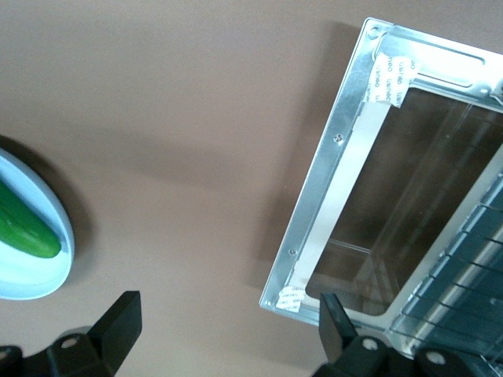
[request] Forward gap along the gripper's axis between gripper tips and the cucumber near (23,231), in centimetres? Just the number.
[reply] 17.0
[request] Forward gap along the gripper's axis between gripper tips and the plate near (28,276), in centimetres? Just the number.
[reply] 22.4
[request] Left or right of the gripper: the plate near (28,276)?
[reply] left
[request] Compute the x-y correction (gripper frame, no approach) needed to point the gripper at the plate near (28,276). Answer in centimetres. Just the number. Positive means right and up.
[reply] (-28.6, -9.1)
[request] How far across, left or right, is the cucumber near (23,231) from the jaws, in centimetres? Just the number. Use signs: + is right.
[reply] -24.3
